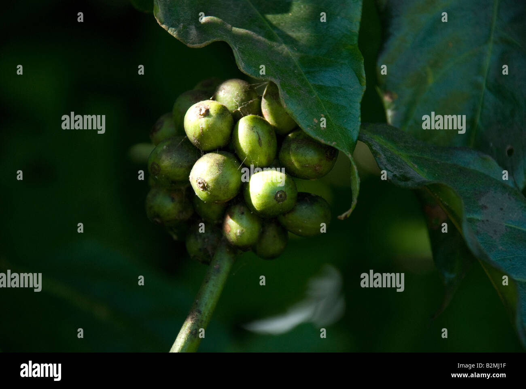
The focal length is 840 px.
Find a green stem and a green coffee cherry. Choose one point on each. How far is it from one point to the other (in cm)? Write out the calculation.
Green stem: pixel (205, 300), depth ≈ 21.0 cm
Green coffee cherry: pixel (306, 156), depth ≈ 20.9 cm
Gap across the image ≈ 4.4 cm
Depth gap = 21.0 − 20.9 = 0.1 cm
Straight-line distance = √(gap across the image² + depth gap²) = √(4.4² + 0.1²) = 4.4 cm
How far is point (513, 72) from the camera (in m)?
0.25
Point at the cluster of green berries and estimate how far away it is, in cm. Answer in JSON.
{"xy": [221, 176], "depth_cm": 20.8}
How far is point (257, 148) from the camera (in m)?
0.21
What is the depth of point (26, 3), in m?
0.28
